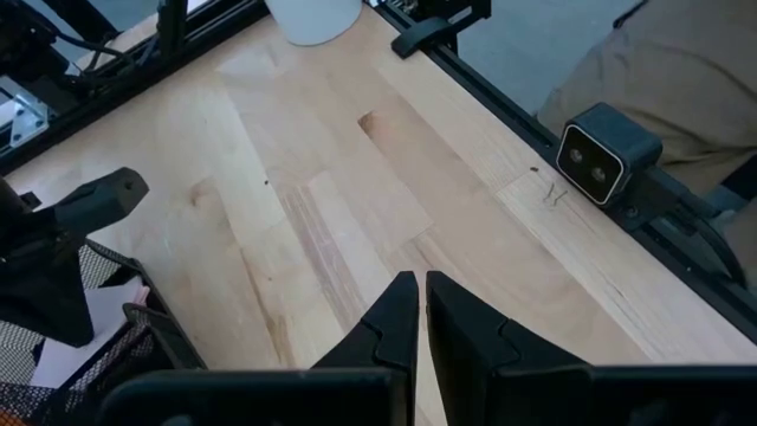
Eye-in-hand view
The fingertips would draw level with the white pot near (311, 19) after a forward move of 33.9 centimeters.
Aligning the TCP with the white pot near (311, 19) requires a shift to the left.
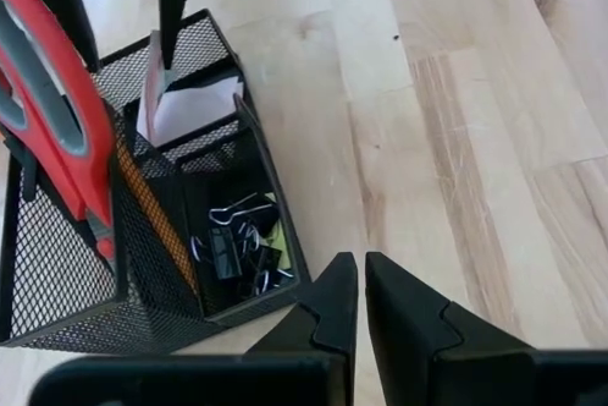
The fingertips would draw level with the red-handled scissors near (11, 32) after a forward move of 5.1 centimeters.
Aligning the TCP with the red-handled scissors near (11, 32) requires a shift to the left.
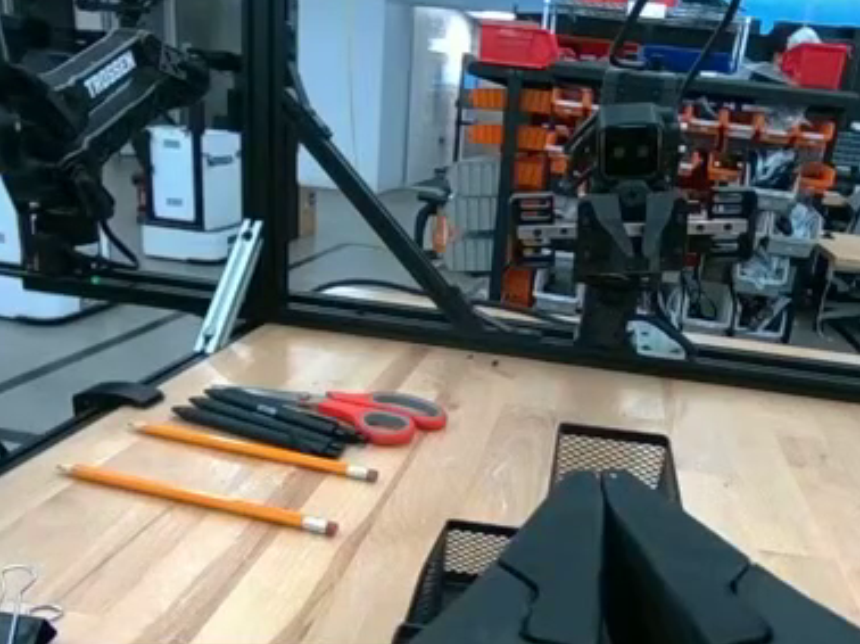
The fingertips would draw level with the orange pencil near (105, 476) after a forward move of 29.3 centimeters.
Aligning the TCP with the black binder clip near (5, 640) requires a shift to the left.
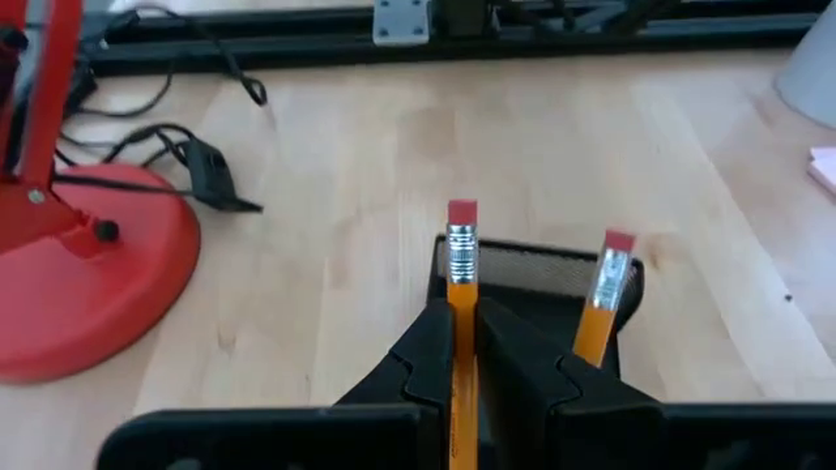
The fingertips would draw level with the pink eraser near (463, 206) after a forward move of 0.7 centimeters.
